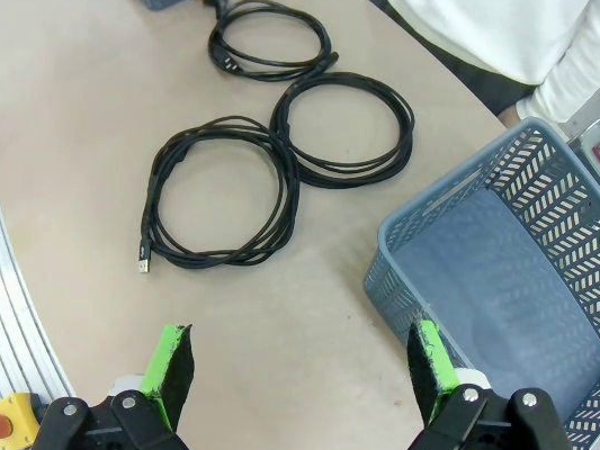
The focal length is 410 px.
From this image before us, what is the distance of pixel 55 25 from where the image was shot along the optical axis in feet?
1.725

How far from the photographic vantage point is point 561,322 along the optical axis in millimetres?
386

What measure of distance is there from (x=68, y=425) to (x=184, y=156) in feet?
1.275

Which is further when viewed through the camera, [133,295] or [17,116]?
[17,116]

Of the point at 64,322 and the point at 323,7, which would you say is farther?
the point at 323,7

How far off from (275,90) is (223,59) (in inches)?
3.01

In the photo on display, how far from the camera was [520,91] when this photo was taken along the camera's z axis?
1.721 feet

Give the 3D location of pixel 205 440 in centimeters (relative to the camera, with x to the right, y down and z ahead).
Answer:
(-8.9, 20.3, 33.9)

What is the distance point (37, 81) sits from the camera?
48.2cm

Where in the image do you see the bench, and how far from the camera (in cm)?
[55,109], 46.4 cm

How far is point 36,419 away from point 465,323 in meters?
0.553

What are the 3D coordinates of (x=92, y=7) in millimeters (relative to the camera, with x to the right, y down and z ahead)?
(-342, -356, 541)

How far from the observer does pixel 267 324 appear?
38.3 cm

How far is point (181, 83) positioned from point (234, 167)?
146 millimetres

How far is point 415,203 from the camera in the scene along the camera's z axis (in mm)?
295

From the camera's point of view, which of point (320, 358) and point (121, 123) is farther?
point (121, 123)

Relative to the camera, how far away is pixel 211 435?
1.118ft

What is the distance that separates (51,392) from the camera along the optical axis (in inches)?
18.41
